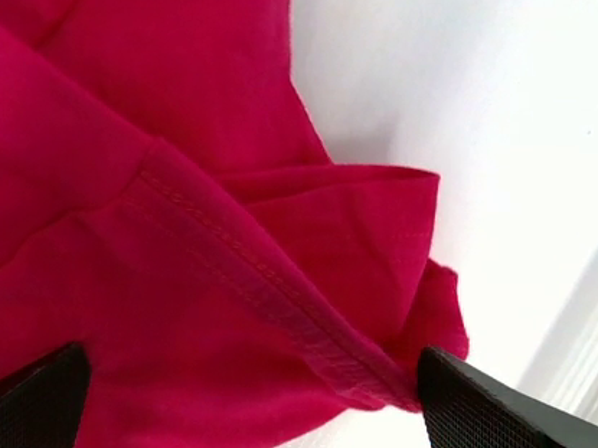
Horizontally, the cloth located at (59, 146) is offset from the gripper to the left.
Along the gripper's pointing direction, the cloth lies ahead of the fingertips by 2.1 centimetres.
